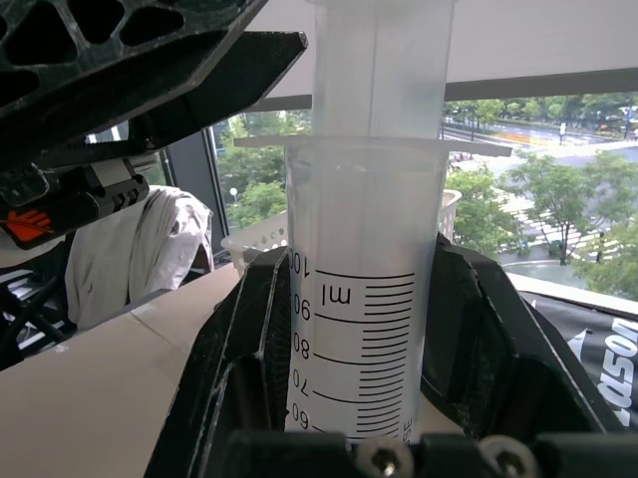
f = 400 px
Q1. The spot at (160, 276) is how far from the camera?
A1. 0.803 m

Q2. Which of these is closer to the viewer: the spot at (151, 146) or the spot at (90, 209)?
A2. the spot at (90, 209)

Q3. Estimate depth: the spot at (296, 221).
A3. 0.087 m

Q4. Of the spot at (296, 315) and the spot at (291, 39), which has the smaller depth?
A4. the spot at (296, 315)

